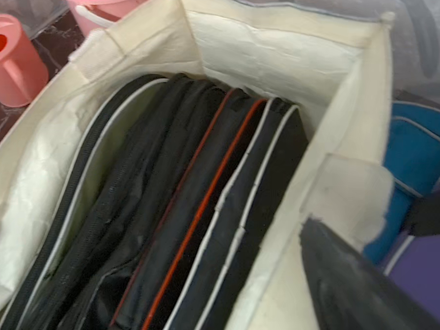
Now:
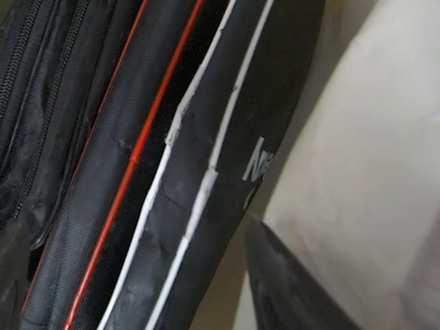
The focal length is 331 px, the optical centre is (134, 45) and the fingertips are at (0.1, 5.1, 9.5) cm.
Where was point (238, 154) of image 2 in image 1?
[257, 221]
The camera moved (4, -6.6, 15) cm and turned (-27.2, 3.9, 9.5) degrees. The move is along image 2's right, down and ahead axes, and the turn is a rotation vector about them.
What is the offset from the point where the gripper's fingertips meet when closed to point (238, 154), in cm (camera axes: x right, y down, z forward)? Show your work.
In image 1: (257, 221)
Lens distortion: small, but non-square pixels can throw off triangulation
Estimated depth ≈ 14.4 cm
Right of the camera ≈ 4.5 cm
Down from the camera ≈ 4.4 cm
Offset = (right, down, depth) - fingertips = (4.5, 4.4, 14.4) - (0.1, 5.1, 9.5) = (4.4, -0.7, 4.9) cm
Between the fingers? no
